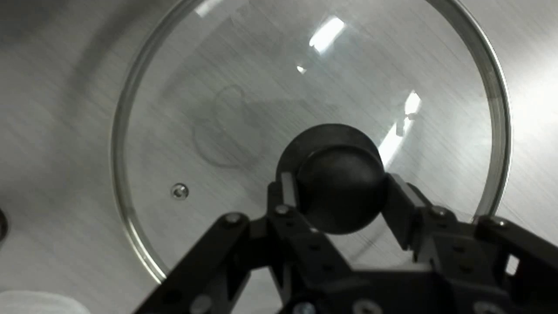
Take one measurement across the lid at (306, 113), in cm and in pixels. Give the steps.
Real span ≈ 24.2 cm
Opposite edges: (111, 152), (501, 76)
Span in pixels = sqrt((501 - 111)^2 + (152 - 76)^2) = 397 px
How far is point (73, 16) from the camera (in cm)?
24.2
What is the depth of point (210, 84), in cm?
25.1
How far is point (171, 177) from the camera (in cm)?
26.6
